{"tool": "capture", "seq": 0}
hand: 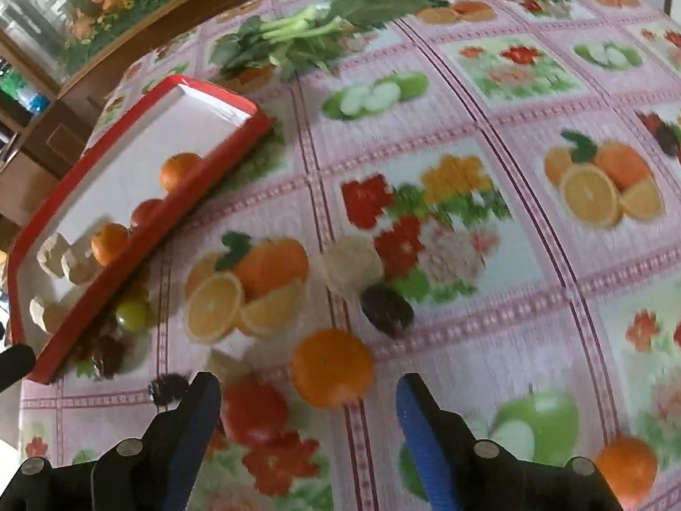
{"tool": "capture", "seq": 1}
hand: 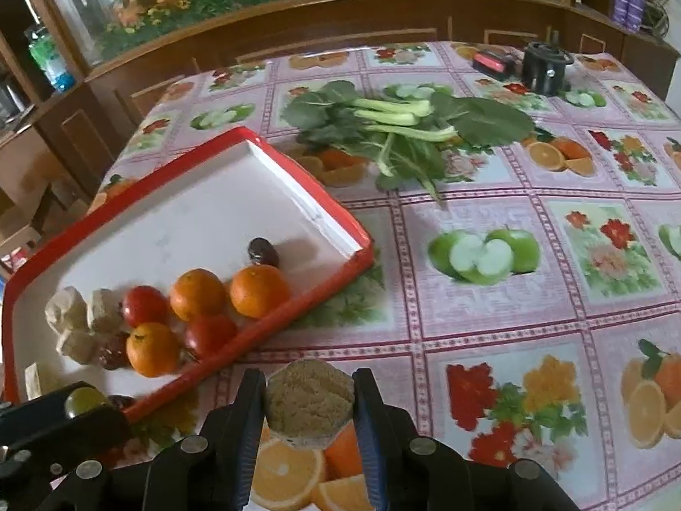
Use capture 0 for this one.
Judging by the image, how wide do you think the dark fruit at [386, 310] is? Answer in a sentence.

The breadth of the dark fruit at [386, 310] is about 0.019 metres.

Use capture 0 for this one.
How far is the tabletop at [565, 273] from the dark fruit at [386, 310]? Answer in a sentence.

The distance from the tabletop at [565, 273] to the dark fruit at [386, 310] is 0.096 metres.

